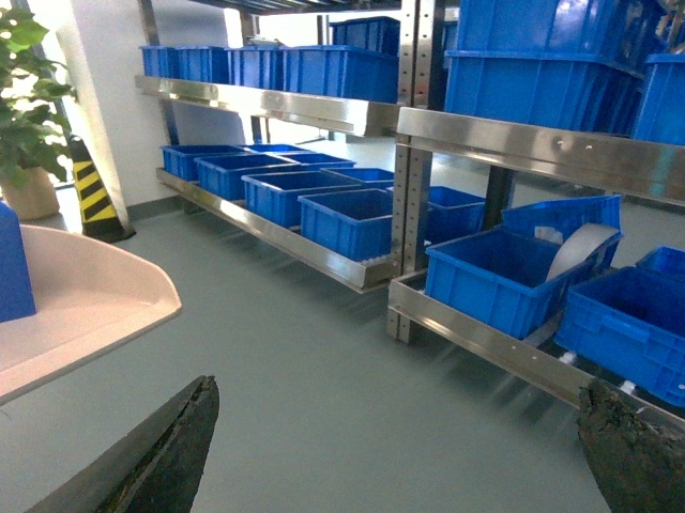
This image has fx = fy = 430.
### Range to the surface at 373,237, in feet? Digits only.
5.3

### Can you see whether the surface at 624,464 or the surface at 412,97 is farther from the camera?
surface at 412,97

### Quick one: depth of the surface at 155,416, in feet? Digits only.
0.3

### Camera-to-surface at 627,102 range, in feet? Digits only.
3.6

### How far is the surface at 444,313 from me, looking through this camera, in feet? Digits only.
4.3

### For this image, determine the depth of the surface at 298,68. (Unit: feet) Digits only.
5.0

